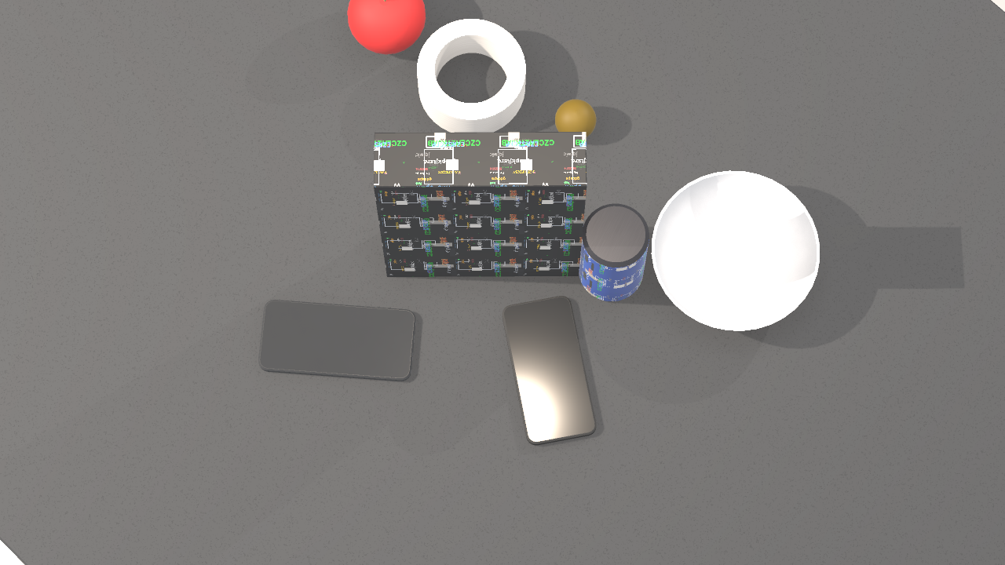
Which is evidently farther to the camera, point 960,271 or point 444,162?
point 960,271

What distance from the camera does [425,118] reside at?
103.27 inches

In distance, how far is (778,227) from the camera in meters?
2.571

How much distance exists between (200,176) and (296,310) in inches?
7.11

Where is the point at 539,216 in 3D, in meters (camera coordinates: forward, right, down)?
(2.392, 0.035, -0.062)

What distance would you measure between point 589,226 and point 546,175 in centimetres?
15.9

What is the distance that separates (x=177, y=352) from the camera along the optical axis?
8.357 feet

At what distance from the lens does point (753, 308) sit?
8.369 ft

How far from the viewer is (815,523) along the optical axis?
8.181 ft

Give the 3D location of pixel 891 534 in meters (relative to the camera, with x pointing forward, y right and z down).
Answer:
(2.490, 0.385, 0.250)

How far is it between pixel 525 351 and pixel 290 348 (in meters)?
0.238

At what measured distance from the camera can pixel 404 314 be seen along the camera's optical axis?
2.551m

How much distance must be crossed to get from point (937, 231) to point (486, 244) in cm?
47.7

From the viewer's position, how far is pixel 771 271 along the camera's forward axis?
8.423 feet

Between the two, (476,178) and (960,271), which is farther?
(960,271)

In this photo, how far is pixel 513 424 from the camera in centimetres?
252.4

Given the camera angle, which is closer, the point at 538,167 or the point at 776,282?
the point at 538,167
